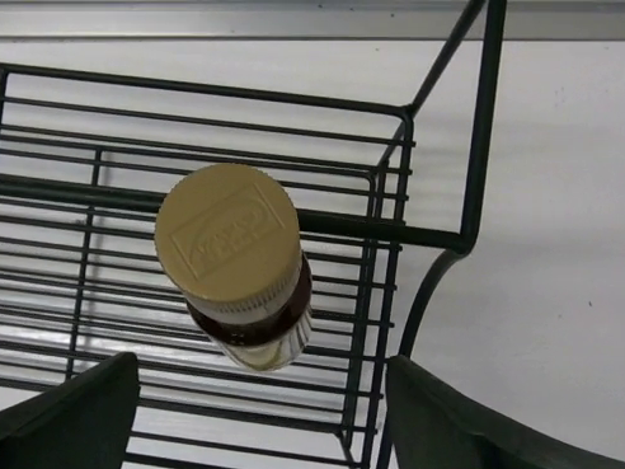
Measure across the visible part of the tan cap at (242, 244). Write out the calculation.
True span ≈ 2.8 cm
Endpoints: (155, 244), (299, 244)
Span in pixels = 299 - 155 = 144 px
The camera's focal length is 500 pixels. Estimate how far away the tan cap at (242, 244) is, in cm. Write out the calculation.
Depth = focal length * true span / span in pixels = 500 * 2.8 / 144 = 9.7 cm
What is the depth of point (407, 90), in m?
0.38
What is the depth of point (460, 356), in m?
0.38
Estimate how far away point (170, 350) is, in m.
0.39
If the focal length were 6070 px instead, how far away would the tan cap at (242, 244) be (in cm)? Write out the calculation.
Depth = focal length * true span / span in pixels = 6070 * 2.8 / 144 = 118.0 cm
